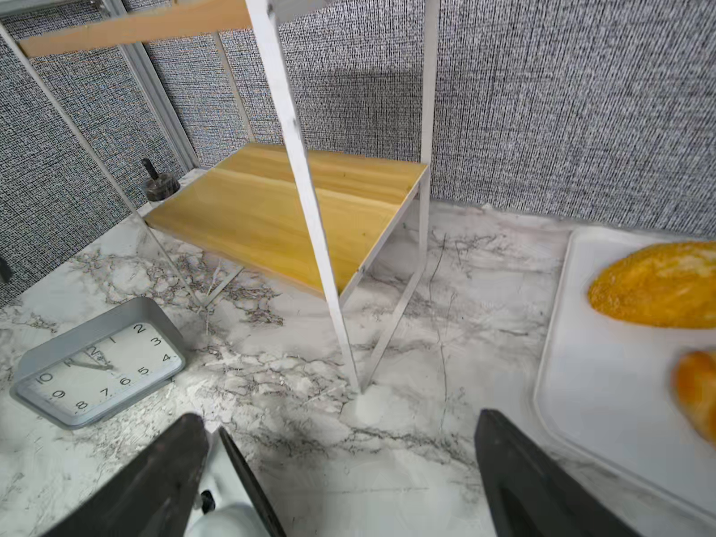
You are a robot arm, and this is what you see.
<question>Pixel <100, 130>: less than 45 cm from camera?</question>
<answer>No</answer>
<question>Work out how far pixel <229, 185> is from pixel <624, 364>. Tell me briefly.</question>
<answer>Roughly 49.0 cm.</answer>
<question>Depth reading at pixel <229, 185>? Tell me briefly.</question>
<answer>Roughly 38.1 cm.</answer>
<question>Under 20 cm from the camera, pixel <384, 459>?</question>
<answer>No</answer>
